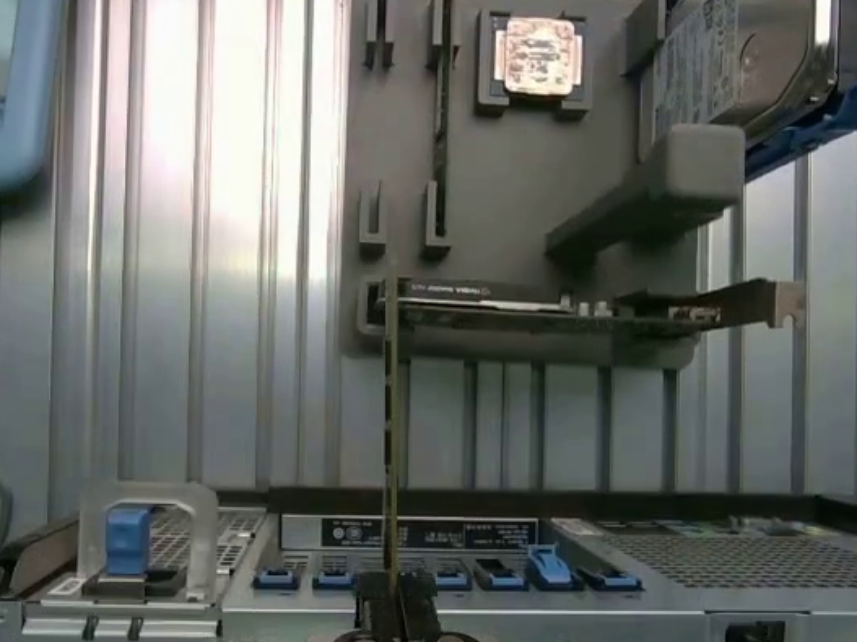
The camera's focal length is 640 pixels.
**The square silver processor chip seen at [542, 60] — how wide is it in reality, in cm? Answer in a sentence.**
The span of the square silver processor chip seen at [542, 60] from edge to edge is 4.1 cm.

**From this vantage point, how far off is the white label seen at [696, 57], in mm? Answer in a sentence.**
The z-distance from the camera to the white label seen at [696, 57] is 304 mm.

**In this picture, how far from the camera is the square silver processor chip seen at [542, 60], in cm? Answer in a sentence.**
The estimated depth of the square silver processor chip seen at [542, 60] from the camera is 35.6 cm.

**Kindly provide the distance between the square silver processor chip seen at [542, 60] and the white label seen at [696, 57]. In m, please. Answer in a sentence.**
Measured point to point, the square silver processor chip seen at [542, 60] and the white label seen at [696, 57] are 0.082 m apart.

